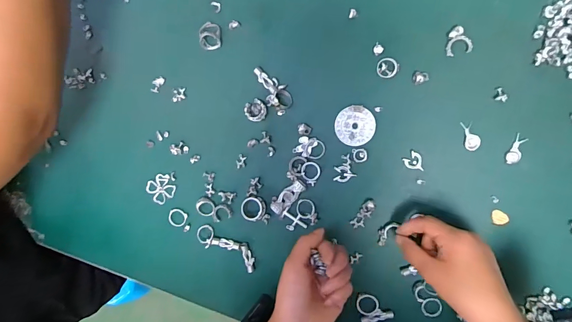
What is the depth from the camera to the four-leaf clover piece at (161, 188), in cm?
44.5
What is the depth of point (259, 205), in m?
0.408
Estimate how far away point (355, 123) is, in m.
0.393
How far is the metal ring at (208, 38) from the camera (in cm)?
40.1
